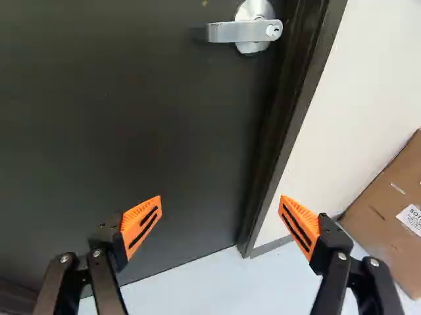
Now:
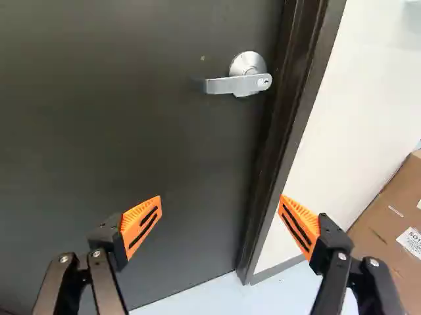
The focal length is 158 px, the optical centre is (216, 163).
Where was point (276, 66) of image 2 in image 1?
[287, 16]
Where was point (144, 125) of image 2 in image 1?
[140, 85]
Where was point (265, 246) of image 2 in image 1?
[265, 221]
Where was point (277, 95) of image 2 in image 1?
[287, 52]
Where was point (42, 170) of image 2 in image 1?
[33, 134]
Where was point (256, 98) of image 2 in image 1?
[263, 55]
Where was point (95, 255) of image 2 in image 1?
on the gripper
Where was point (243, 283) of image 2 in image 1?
[243, 257]
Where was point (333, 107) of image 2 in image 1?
[346, 68]
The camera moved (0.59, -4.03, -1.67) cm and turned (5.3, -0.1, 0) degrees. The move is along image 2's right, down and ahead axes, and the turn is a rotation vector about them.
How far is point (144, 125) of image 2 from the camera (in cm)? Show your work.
Match in image 1: (140, 85)
Lens distortion: small
Without the rotation = (140, 85) rotated by (-5.3, 0.1, 0) degrees = (143, 102)
Disparity in y = 102 - 125 = -23 px
Pixels from centre = 102 - 163 = -61 px
Depth = (focal length · move down - pixels from centre · move ahead) / disparity = (158 · (-4.03) - (-61) · (-1.67)) / (-23) = (-636.74 - 101.87) / (-23) = -738.61 / (-23) = 32.1 cm
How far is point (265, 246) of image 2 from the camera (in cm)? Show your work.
Match in image 1: (265, 221)
Lens distortion: small
Without the rotation = (265, 221) rotated by (-5.3, 0.1, 0) degrees = (267, 238)
Disparity in y = 238 - 246 = -8 px, too small to triangulate
Depth ≈ 66.2 cm
